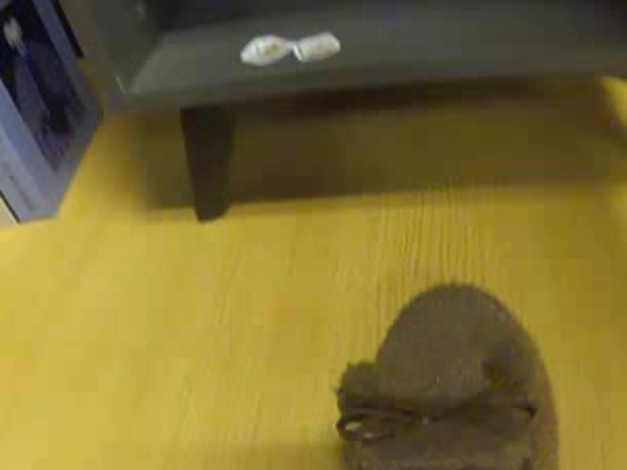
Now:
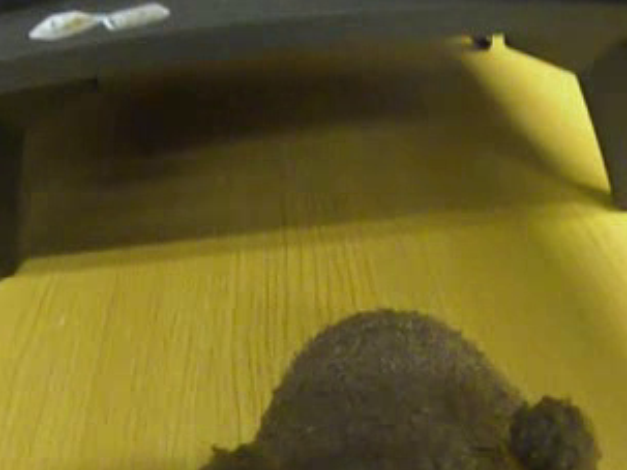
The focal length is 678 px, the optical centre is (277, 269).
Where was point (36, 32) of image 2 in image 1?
[245, 55]
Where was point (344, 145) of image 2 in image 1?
[476, 127]
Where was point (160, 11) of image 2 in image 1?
[333, 43]
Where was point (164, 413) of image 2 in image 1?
[332, 331]
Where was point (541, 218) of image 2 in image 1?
[617, 195]
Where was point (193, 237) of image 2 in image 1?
[358, 197]
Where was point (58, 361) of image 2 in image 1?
[260, 284]
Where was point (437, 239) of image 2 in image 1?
[535, 209]
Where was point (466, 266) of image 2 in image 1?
[552, 231]
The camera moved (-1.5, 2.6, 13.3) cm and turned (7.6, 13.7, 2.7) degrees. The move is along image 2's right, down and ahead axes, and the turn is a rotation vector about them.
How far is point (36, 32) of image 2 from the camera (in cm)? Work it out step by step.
Match in image 1: (245, 55)
Lens distortion: too large to triangulate
Depth by eye ≈ 28.5 cm
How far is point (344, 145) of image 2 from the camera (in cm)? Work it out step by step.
Match in image 1: (476, 127)
Lens distortion: too large to triangulate
Depth by eye ≈ 41.6 cm
